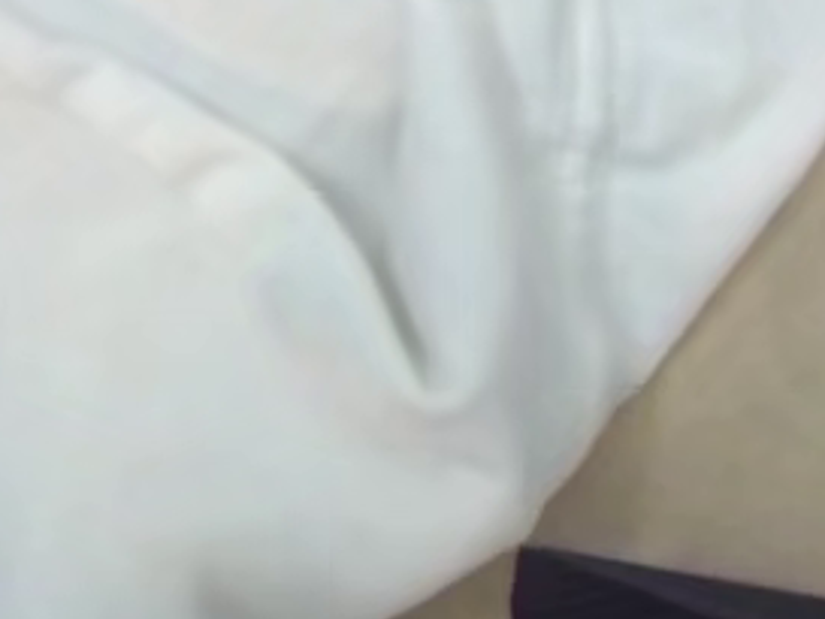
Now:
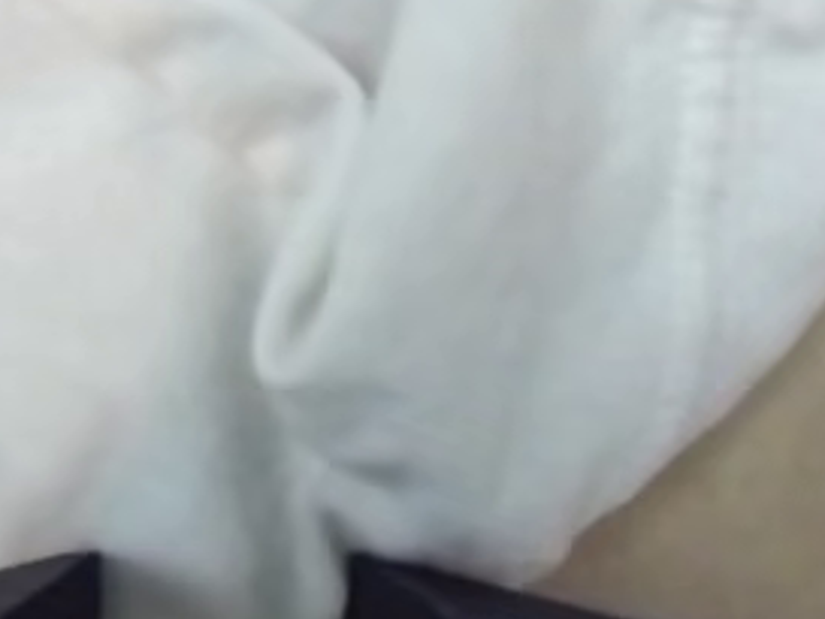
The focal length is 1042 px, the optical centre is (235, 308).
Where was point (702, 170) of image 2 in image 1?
[574, 262]
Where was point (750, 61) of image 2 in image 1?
[607, 180]
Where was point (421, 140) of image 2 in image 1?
[367, 245]
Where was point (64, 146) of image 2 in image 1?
[125, 247]
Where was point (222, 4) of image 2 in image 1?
[231, 151]
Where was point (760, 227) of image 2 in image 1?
[620, 302]
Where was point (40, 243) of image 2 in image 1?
[109, 313]
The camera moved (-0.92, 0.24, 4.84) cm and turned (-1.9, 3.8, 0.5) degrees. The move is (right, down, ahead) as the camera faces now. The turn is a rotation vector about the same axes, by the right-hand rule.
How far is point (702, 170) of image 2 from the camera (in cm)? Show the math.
Match in image 1: (574, 262)
Lens distortion: too large to triangulate
Depth ~ 10.0 cm
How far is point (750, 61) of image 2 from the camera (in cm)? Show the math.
Match in image 1: (607, 180)
Lens distortion: too large to triangulate
Depth ~ 9.8 cm
